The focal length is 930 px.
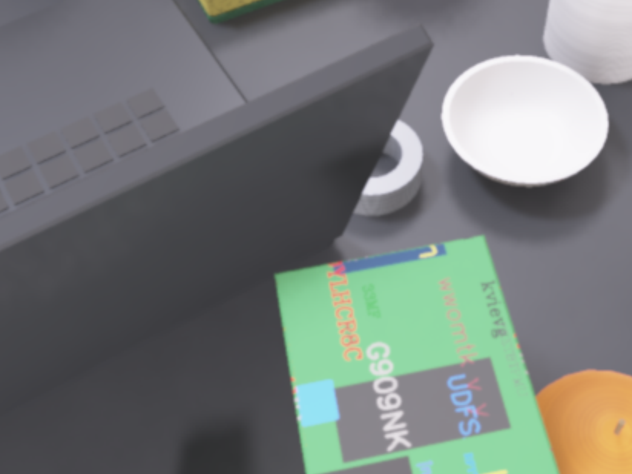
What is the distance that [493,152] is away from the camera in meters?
0.492

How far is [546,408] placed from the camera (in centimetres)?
35.8

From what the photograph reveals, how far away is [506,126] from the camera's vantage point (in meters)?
0.501

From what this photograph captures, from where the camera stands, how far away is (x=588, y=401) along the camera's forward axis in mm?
350

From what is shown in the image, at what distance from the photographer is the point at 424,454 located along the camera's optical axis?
0.239 metres

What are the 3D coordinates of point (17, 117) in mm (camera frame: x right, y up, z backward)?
(-162, 66, -520)

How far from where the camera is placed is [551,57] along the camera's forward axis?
52.9cm

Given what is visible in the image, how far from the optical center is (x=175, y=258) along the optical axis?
1.096ft

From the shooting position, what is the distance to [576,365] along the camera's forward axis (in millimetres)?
427

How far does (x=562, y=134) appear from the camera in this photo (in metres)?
0.494
